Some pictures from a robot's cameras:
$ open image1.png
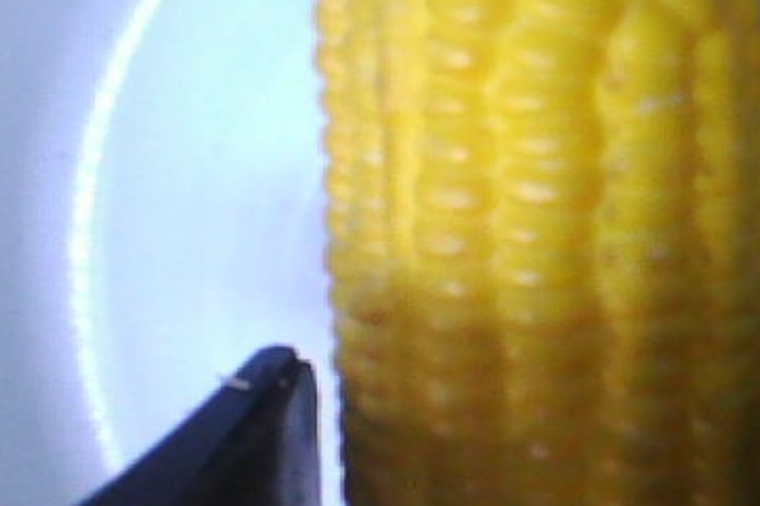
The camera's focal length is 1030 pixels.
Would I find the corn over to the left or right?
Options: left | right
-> right
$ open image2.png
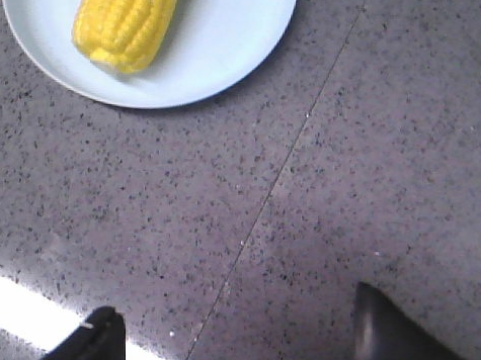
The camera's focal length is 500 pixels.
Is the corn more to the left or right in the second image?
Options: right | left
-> left
